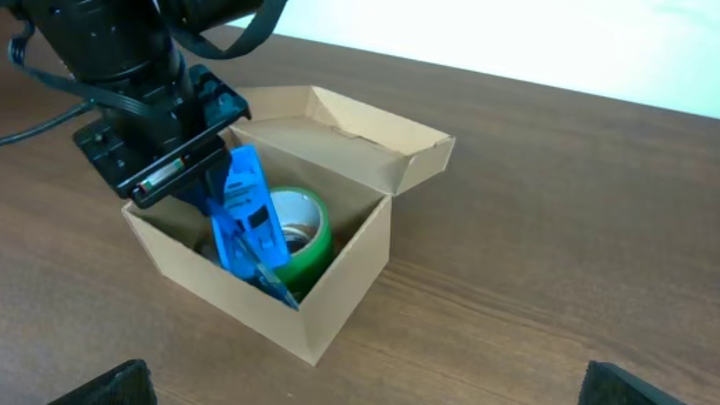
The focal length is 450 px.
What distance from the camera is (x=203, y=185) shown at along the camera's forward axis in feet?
1.116

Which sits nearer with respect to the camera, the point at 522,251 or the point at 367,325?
the point at 367,325

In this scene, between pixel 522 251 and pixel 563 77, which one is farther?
pixel 563 77

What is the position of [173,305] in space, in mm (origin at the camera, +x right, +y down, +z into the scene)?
(-182, 101, 438)

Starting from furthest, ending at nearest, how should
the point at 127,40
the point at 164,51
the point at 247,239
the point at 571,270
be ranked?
the point at 571,270 → the point at 247,239 → the point at 164,51 → the point at 127,40

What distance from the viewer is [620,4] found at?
0.577 m

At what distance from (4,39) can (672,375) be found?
1093 mm

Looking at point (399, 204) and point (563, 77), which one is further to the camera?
point (563, 77)

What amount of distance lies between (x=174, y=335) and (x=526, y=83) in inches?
23.31

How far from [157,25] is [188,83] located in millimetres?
42

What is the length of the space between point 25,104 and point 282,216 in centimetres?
50.8

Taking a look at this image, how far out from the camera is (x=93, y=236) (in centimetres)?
49.9

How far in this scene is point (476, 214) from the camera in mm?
508

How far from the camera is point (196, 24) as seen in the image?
24.4 cm

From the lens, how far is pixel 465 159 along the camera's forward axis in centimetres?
57.3

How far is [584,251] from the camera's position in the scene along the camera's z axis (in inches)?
18.48

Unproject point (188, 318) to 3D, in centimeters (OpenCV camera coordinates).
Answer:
(-16.4, 11.2, 42.8)

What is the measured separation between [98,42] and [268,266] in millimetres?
199

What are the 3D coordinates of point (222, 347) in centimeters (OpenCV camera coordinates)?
(-12.5, 13.3, 40.7)

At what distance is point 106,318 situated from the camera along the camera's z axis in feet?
1.407

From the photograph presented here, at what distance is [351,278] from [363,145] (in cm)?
18.1

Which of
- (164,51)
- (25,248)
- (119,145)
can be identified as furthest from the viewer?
(25,248)

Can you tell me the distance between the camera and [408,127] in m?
0.512
